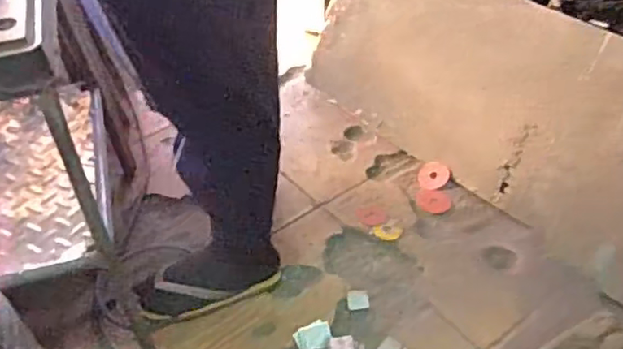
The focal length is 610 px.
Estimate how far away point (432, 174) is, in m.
1.259
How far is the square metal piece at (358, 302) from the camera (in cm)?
104.6
